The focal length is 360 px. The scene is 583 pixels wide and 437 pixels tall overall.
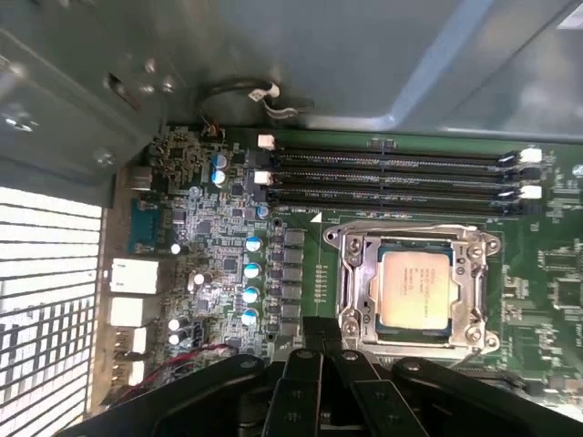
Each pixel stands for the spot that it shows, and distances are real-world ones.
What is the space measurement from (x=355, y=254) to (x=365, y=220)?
0.021m

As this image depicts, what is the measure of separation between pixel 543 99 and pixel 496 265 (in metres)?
0.093

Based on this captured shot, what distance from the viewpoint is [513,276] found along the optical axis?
0.677 ft

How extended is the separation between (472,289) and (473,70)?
0.118m

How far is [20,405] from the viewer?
0.428 ft

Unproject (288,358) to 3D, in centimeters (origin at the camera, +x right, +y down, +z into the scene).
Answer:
(-0.1, 4.4, 11.6)

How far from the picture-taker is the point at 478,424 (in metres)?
0.086

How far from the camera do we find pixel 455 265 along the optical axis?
19.9 centimetres

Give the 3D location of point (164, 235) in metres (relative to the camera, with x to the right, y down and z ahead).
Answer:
(-0.075, 0.007, 0.209)

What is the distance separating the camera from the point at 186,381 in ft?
0.317

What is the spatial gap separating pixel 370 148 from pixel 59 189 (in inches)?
6.19

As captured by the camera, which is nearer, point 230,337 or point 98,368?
point 98,368

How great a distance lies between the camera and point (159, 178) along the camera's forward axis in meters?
0.200

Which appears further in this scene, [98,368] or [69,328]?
[98,368]

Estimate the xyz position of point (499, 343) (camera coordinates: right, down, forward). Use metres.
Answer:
(0.118, 0.069, 0.203)

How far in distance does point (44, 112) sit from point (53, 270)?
0.069m

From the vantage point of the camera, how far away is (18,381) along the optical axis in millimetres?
129

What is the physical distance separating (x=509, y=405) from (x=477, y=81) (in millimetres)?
123

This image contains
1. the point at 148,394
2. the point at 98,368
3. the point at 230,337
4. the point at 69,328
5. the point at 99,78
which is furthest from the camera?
the point at 230,337

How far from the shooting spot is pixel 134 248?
20.0 centimetres

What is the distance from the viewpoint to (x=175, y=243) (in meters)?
0.209

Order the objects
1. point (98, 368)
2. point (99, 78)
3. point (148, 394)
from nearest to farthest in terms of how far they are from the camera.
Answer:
point (148, 394), point (99, 78), point (98, 368)

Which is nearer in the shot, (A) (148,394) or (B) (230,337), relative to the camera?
(A) (148,394)
